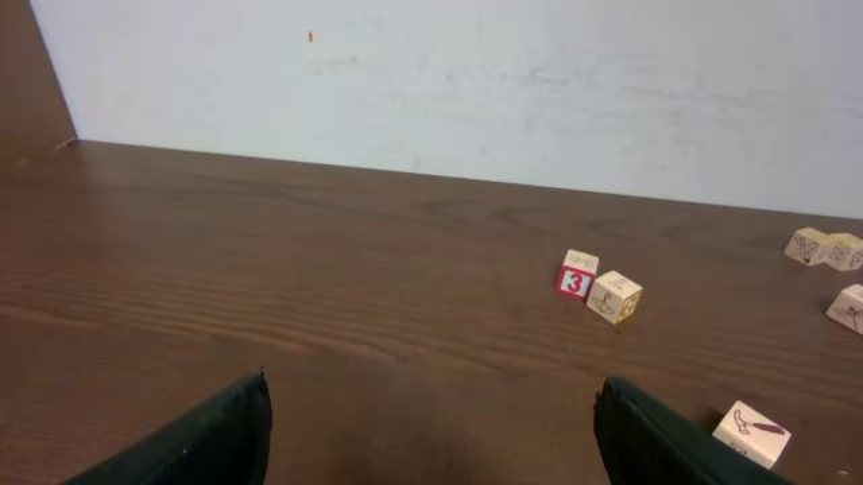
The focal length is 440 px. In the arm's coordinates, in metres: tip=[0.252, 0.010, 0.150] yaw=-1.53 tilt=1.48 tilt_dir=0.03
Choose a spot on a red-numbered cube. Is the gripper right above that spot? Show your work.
Red-numbered cube: at (577, 274)
Going straight down, the gripper lands: below the picture
Gap right in the picture: about 0.142 m
Gap up in the picture: about 0.255 m
Picture right, in the arm's axes = (cos(yaw), sin(yaw)) = (cos(-1.53), sin(-1.53)) = (0.041, -0.999)
Picture up, in the arm's axes = (-sin(yaw), cos(yaw)) = (0.999, 0.041)
Move = gap right * picture right + gap up * picture up = 0.142 * (0.041, -0.999) + 0.255 * (0.999, 0.041) = (0.261, -0.131) m
Target = tip + move = (0.252, 0.010) + (0.261, -0.131) = (0.513, -0.121) m
Distance to move = sqrt(0.261^2 + (-0.131)^2) = 0.292 m
Lined up (within 0.02 m)? 0.292 >= 0.02, so no
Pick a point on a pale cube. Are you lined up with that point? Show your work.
Pale cube: at (753, 434)
Going straight down, the gripper lands: below the picture
Gap right in the picture: about 0.200 m
Gap up in the picture: about 0.095 m
Picture right, in the arm's axes = (cos(yaw), sin(yaw)) = (cos(-1.53), sin(-1.53)) = (0.041, -0.999)
Picture up, in the arm's axes = (-sin(yaw), cos(yaw)) = (0.999, 0.041)
Move = gap right * picture right + gap up * picture up = 0.200 * (0.041, -0.999) + 0.095 * (0.999, 0.041) = (0.103, -0.196) m
Target = tip + move = (0.252, 0.010) + (0.103, -0.196) = (0.355, -0.186) m
Distance to move = sqrt(0.103^2 + (-0.196)^2) = 0.221 m
Lined up (within 0.02 m)? 0.221 >= 0.02, so no
